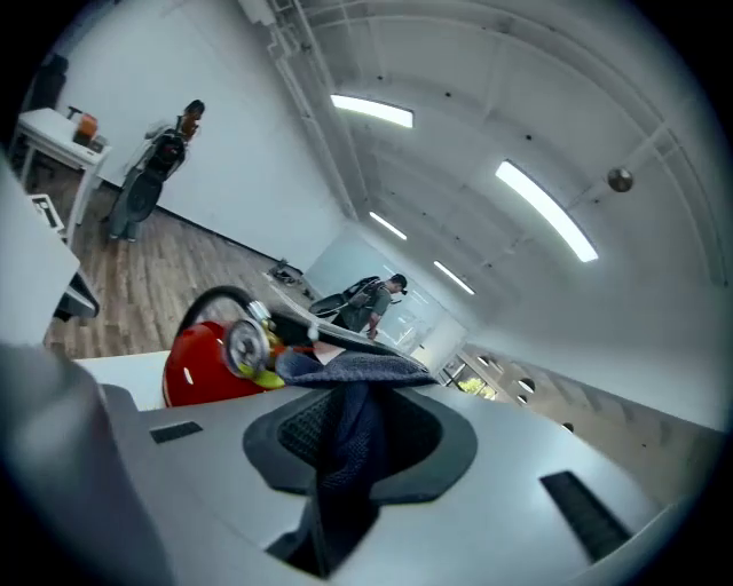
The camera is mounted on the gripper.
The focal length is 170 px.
Q: How far away does pixel (277, 248) sit from the point where this was shot?
A: 14.6 feet
Q: How far away does pixel (306, 185) sit from the point where this was shot?
A: 12.2 feet
Q: How far away does pixel (300, 168) sit from the point where this was shot?
A: 10.7 feet
